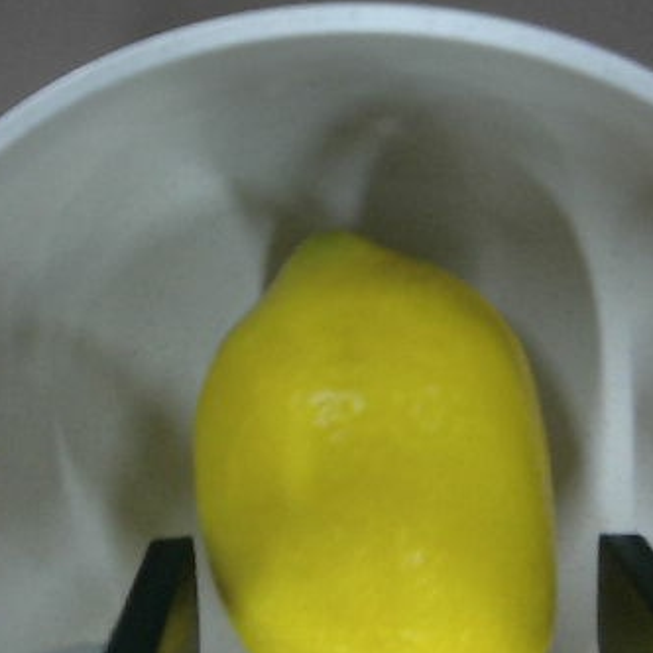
how far to the lemon seen at (372, 484) from gripper tips in each direction 0.005m to the left / 0.025m up / 0.023m back.
